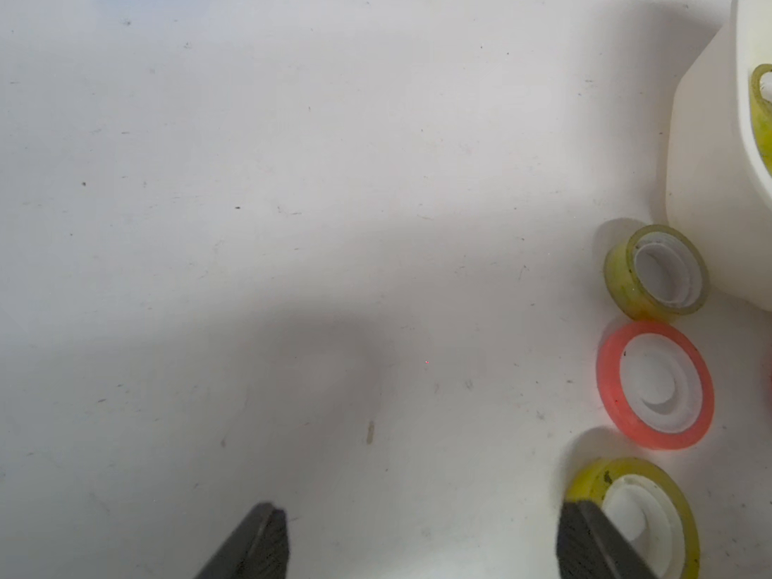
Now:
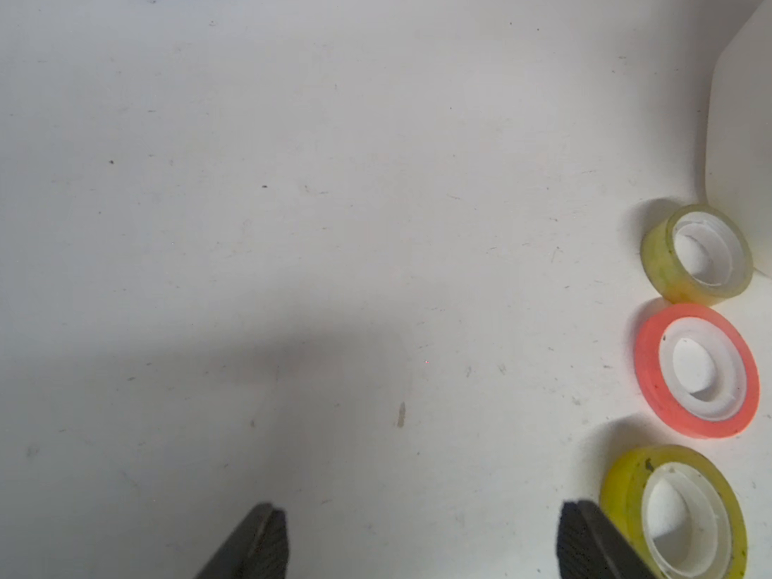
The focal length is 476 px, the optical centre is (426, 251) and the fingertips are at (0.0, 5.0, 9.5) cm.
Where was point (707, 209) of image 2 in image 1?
[666, 229]
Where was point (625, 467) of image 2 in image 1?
[585, 479]
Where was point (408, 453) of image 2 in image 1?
[376, 469]
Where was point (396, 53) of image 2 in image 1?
[368, 75]
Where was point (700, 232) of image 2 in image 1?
[659, 251]
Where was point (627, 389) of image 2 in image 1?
[590, 403]
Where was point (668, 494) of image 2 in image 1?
[626, 504]
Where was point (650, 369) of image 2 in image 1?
[611, 384]
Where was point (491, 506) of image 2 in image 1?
[457, 520]
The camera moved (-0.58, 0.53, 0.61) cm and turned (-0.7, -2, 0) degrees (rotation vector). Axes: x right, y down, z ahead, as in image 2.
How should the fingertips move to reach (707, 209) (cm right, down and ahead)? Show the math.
Match in image 1: (666, 229)
Lens distortion: small
Corrected for the turn = (666, 229) rotated by (0.7, 2, 0) degrees = (687, 223)
Parallax in x = 687 - 707 = -20 px
Pixels from centre = 687 - 426 = 261 px
Depth = (focal length * move right - pixels from centre * move ahead) / parallax = (476 * (-0.58) - 261 * 0.61) / (-20) = (-276.08 - 159.21) / (-20) = -435.29 / (-20) = 21.8 cm
Right of the camera = (x - centre x) * depth / focal length = (707 - 426) * 21.8 / 476 = 12.9 cm
Down from the camera = (y - centre y) * depth / focal length = (209 - 251) * 21.8 / 476 = -1.9 cm
From the fingertips = (right, down, depth) - fingertips = (12.9, -1.9, 21.8) - (0.0, 5.0, 9.5) = (12.9, -6.9, 12.3) cm
Between the fingers? no
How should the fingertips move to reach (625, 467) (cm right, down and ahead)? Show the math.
Match in image 1: (585, 479)
Lens distortion: small
Corrected for the turn = (585, 479) rotated by (0.7, 2, 0) degrees = (603, 475)
Parallax in x = 603 - 625 = -22 px
Pixels from centre = 603 - 426 = 177 px
Depth = (focal length * move right - pixels from centre * move ahead) / parallax = (476 * (-0.58) - 177 * 0.61) / (-22) = (-276.08 - 107.97) / (-22) = -384.05 / (-22) = 17.5 cm
Right of the camera ~ 7.3 cm
Down from the camera ~ 7.5 cm
From the fingertips = (right, down, depth) - fingertips = (7.3, 7.5, 17.5) - (0.0, 5.0, 9.5) = (7.3, 2.5, 8.0) cm
Between the fingers? no
